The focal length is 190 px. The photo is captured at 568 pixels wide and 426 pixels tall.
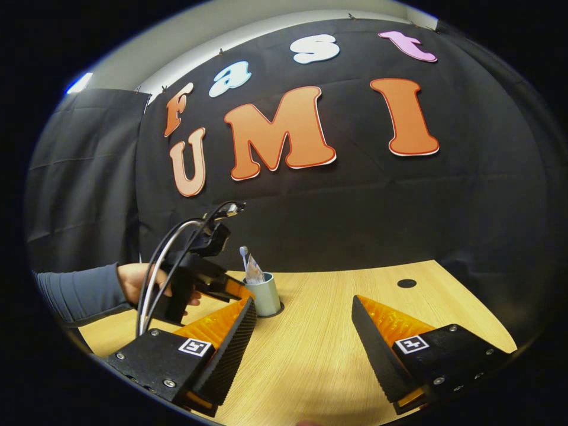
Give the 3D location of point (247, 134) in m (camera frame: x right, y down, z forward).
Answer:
(-0.123, -0.290, 0.563)

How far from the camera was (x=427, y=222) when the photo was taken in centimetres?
41.9

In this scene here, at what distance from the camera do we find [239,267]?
28.29 inches

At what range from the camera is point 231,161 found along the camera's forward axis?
2.014 feet

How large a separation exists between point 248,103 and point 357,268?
2.362 feet

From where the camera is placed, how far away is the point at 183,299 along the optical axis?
228mm

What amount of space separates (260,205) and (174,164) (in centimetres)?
52.2

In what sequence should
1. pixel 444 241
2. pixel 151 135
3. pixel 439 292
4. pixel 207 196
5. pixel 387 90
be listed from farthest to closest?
pixel 151 135 > pixel 207 196 > pixel 444 241 > pixel 387 90 > pixel 439 292

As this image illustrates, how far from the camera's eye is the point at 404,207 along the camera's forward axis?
0.438 m

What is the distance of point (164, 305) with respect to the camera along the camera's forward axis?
0.664ft

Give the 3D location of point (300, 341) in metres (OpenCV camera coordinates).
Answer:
(0.024, 0.262, 0.267)

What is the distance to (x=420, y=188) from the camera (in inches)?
15.99

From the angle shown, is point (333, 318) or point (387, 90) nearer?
point (333, 318)

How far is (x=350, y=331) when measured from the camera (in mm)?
269

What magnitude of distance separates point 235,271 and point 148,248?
569 mm

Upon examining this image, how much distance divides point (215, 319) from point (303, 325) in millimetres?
291

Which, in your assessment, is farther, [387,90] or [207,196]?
[207,196]
